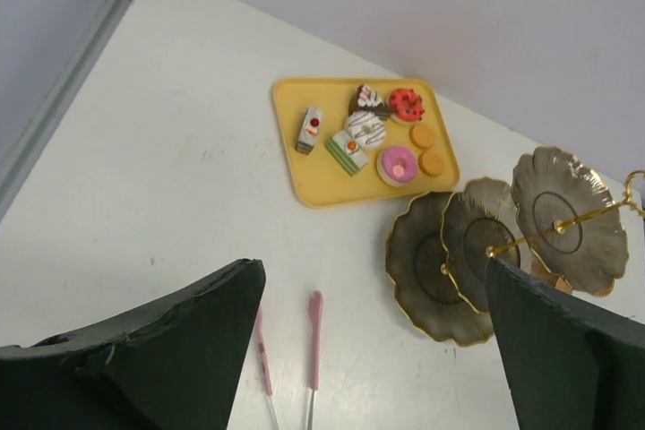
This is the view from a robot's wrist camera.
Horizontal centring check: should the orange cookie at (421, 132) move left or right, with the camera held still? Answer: left
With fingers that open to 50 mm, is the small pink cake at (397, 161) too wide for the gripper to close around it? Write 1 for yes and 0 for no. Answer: 1
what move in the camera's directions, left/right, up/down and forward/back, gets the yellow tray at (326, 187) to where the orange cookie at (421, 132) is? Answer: 157 mm to the right / 106 mm up / 91 mm forward
